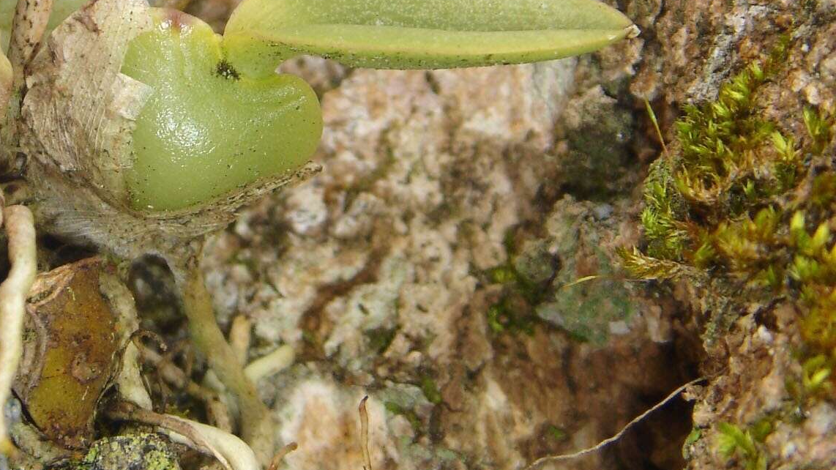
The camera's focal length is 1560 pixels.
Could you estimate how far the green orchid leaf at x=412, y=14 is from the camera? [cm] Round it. Around 12 cm.
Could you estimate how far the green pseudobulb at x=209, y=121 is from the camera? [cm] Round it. Around 12 cm.
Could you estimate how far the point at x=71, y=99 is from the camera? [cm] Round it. Around 13 cm.
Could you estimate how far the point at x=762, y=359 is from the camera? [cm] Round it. Around 12 cm.
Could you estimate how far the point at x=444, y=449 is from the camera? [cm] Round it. Around 14 cm.
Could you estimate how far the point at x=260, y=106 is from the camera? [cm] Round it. Around 13 cm.
